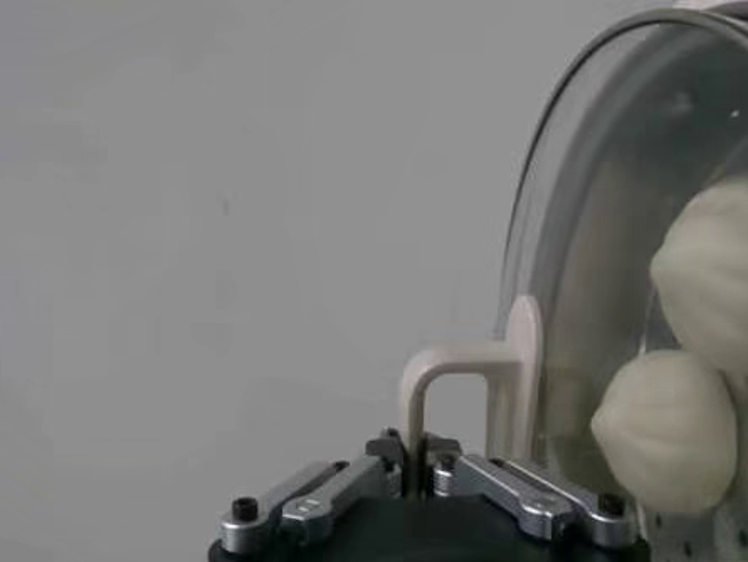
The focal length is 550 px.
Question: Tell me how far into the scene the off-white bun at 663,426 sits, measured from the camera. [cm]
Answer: 24.8

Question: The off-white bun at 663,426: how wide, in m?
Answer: 0.061

